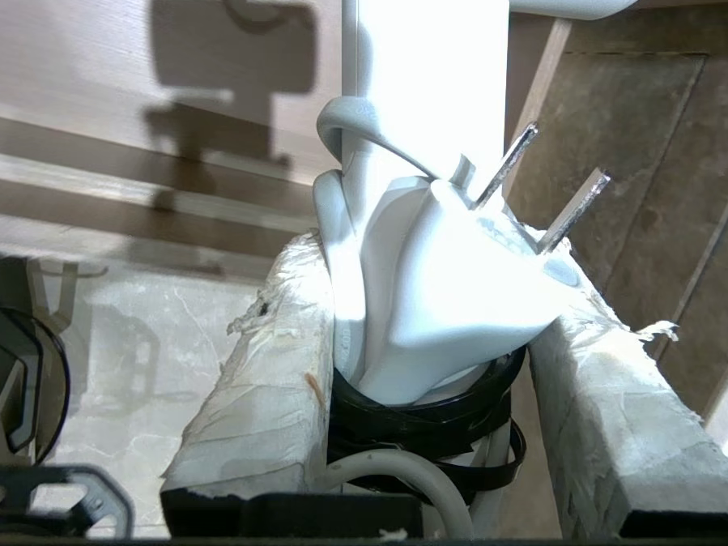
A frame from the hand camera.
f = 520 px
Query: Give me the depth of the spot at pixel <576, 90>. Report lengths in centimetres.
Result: Approximately 56.2 centimetres.
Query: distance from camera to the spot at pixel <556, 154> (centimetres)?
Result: Depth: 57.6 centimetres.
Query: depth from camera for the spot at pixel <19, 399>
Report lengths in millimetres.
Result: It's about 648 millimetres away.
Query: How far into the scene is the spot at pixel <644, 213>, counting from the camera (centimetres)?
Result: It's 46.4 centimetres away.
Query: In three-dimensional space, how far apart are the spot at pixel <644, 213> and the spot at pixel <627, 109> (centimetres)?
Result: Around 11.0 centimetres, point to point.
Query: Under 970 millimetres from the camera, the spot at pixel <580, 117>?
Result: Yes.
